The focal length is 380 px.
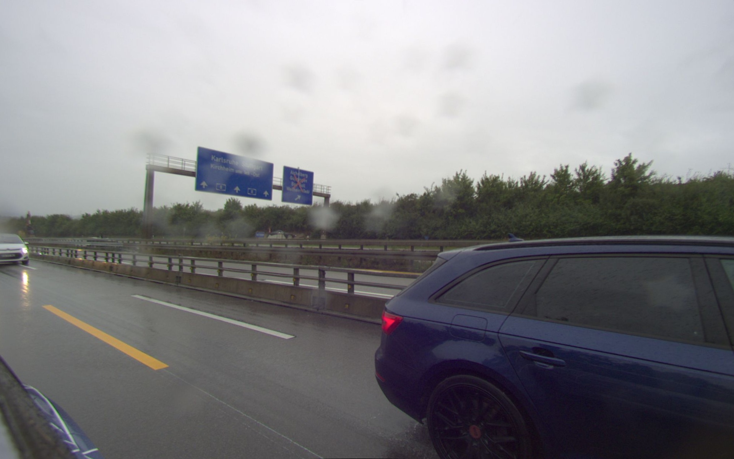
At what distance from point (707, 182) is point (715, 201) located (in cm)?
243

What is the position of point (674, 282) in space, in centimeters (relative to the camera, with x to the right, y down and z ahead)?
(144, 24, 175)

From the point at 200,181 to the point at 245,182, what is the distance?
503 cm

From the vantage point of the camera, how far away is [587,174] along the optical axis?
115ft

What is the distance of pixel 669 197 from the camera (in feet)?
95.7

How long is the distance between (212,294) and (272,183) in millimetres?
36040

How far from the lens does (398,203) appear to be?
4821cm

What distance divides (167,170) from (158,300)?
29827 millimetres

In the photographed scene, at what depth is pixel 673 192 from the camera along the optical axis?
2958cm

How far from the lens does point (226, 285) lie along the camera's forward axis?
30.1 feet

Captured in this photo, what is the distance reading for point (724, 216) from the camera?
88.8ft

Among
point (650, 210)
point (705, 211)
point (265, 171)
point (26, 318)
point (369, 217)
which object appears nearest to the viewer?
point (26, 318)

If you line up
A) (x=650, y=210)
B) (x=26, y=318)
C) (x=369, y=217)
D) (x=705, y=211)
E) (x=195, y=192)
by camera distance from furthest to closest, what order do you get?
(x=369, y=217), (x=195, y=192), (x=650, y=210), (x=705, y=211), (x=26, y=318)

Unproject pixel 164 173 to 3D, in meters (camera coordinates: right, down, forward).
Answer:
(-18.28, -4.93, 35.40)

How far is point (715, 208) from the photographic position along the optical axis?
27.6 meters

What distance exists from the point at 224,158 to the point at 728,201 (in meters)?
42.8

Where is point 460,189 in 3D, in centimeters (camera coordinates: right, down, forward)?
(1093, -410, 4207)

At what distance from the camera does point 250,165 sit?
4209cm

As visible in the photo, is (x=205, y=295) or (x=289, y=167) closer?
(x=205, y=295)

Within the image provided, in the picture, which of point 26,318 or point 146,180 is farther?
point 146,180

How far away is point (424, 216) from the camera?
46177 millimetres

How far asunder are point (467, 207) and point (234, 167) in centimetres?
2532

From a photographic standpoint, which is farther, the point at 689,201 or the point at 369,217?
the point at 369,217
